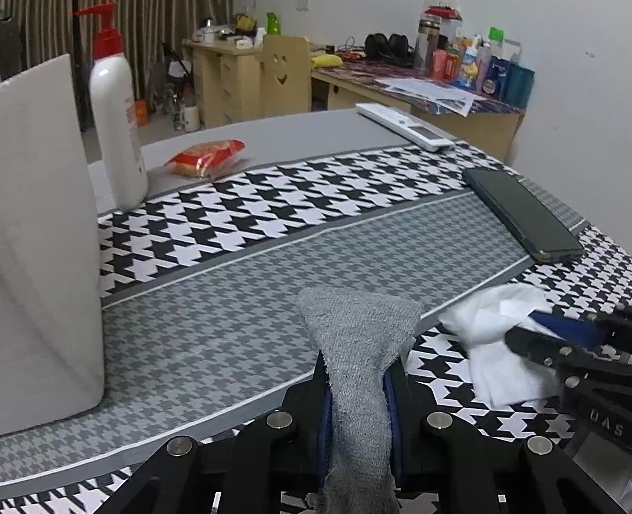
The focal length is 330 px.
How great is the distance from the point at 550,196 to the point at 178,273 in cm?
44.4

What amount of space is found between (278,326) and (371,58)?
50.84 inches

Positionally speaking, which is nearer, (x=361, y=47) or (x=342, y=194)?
(x=342, y=194)

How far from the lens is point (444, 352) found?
0.18 meters

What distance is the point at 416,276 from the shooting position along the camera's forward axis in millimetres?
231

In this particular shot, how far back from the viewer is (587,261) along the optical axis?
257 millimetres

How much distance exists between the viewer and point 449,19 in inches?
36.27

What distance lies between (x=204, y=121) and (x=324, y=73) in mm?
1914

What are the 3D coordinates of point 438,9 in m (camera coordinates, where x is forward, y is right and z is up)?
(0.916, 0.419, 0.937)

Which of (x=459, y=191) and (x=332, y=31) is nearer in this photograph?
(x=459, y=191)

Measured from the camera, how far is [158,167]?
1.153ft

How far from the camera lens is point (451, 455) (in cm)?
6.0

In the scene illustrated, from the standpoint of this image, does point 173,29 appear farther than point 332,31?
Yes

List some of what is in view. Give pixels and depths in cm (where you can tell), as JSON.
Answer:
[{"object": "grey sock", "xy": [361, 327], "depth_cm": 12.1}, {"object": "red packet", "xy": [205, 158], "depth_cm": 31.7}, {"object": "houndstooth table cloth", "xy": [248, 231], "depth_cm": 26.3}, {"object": "white foam block", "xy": [7, 247]}, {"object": "crumpled cloth", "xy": [489, 327], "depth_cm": 17.8}, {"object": "pump bottle", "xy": [114, 124], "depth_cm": 22.9}]

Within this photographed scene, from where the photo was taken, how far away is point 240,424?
0.479 ft

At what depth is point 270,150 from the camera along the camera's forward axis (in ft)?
1.26

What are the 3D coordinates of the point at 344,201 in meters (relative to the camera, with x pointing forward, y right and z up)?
(0.302, 0.025, 0.051)

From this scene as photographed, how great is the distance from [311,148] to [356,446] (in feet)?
1.20
